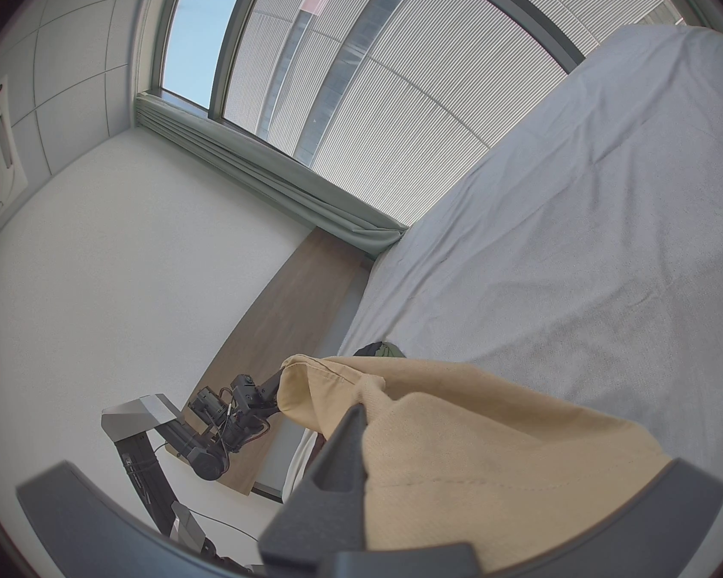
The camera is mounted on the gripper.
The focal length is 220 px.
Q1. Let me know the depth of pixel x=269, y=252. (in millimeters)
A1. 1265 mm

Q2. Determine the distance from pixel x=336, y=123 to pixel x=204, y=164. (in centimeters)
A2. 106.8 cm

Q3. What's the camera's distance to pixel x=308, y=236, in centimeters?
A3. 141.1 cm

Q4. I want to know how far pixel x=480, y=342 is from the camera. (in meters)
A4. 0.352 m

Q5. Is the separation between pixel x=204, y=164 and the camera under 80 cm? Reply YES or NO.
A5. NO

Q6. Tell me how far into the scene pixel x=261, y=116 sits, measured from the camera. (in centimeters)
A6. 115.8 cm

